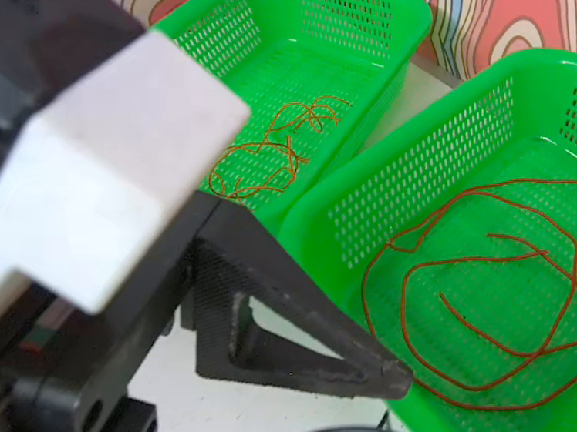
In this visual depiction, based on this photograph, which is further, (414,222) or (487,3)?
(487,3)

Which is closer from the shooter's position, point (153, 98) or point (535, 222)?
point (153, 98)

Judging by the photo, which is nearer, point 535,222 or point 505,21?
point 535,222

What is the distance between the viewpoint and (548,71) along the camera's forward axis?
19.59 inches

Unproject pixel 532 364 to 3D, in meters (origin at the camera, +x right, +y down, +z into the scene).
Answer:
(0.199, 0.117, 0.399)

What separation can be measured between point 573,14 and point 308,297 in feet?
1.554

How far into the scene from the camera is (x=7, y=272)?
0.320 feet

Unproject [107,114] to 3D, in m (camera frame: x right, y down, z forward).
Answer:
(-0.025, -0.015, 0.088)

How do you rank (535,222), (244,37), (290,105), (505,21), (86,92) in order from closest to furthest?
(86,92), (535,222), (505,21), (290,105), (244,37)

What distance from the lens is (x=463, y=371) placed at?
410 millimetres

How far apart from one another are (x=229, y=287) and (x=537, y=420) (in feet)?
1.022

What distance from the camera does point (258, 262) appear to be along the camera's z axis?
173mm

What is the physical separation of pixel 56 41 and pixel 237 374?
5.30 inches

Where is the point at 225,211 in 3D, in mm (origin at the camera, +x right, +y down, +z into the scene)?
(-18, -2, 178)

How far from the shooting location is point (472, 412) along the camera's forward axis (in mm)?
391

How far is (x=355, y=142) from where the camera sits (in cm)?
49.0

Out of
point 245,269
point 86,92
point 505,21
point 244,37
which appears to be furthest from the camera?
point 244,37

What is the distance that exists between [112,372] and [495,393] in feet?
1.093

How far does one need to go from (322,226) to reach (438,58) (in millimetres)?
375

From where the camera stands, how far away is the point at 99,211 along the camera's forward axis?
8.7cm

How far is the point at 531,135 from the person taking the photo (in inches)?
21.41

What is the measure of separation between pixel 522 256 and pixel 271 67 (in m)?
0.403

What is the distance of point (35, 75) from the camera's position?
0.085 meters
